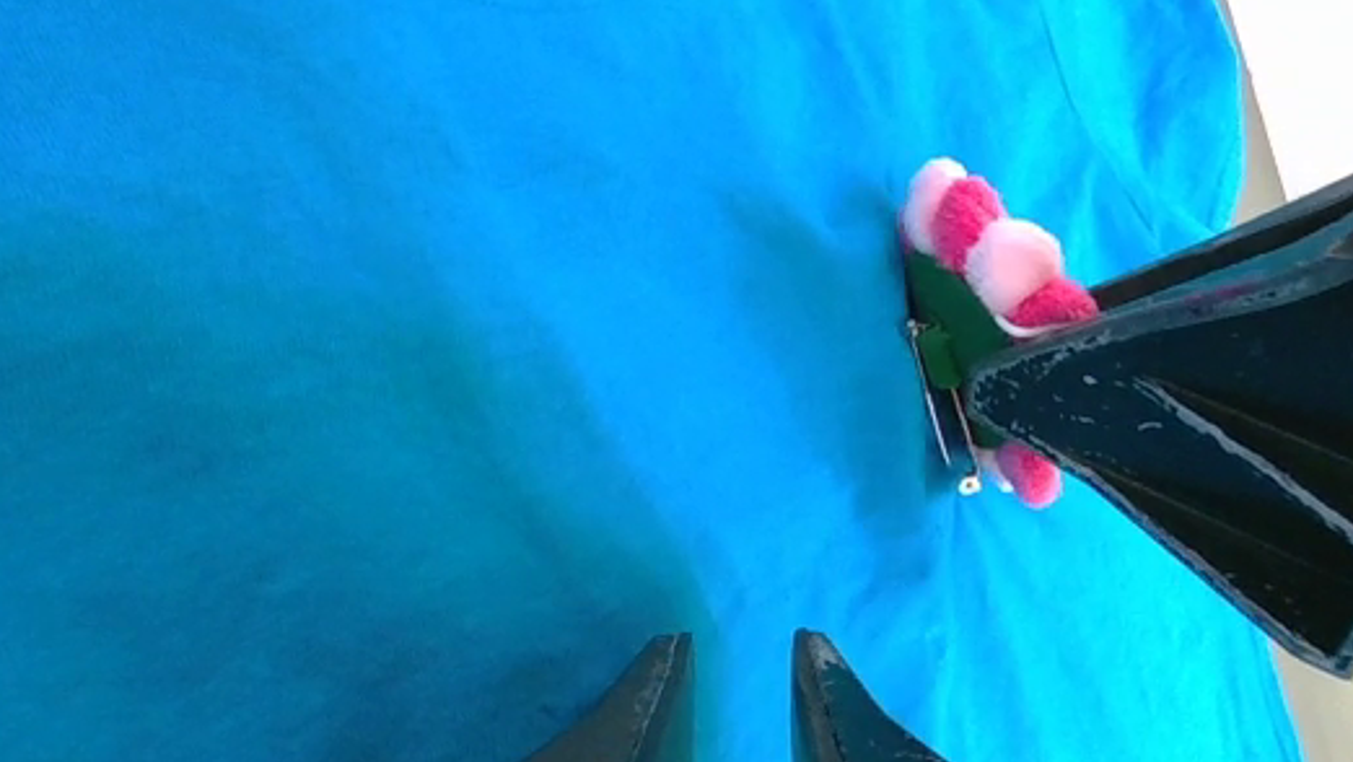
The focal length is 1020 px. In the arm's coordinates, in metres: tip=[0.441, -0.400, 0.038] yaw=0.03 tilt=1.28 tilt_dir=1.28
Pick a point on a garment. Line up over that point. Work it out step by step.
Garment: pixel (397, 278)
Going straight down, the gripper lands at: (687, 662)
Error right in the image ≈ -0.055 m
Error up in the image ≈ 0.043 m
Image right, in the arm's axes = (cos(yaw), sin(yaw)) = (cos(0.03), sin(0.03)) = (1.000, 0.030)
Image up, in the arm's axes = (-sin(yaw), cos(yaw)) = (-0.030, 1.000)
Move = error right × image right + error up × image up = -0.055 × (1.000, 0.030) + 0.043 × (-0.030, 1.000) = (-0.056, 0.041) m
Goal = tip + move = (0.441, -0.400) + (-0.056, 0.041) = (0.385, -0.359) m
Length of the move = √((-0.056)² + 0.041²) = 0.069 m
Already lined up (within 0.02 m)? 0.069 ≥ 0.02, so no
